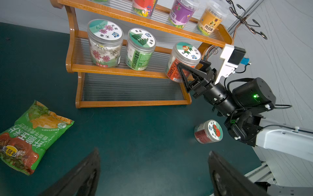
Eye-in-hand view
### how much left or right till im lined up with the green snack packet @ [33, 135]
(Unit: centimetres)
My estimate is 31.2 cm to the left.

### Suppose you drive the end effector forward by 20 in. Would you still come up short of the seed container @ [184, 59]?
No.

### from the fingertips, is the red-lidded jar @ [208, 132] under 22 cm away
No.

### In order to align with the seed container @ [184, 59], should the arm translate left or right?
I'm going with right.

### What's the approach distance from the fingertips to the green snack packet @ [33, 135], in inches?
Around 5.7 in forward.

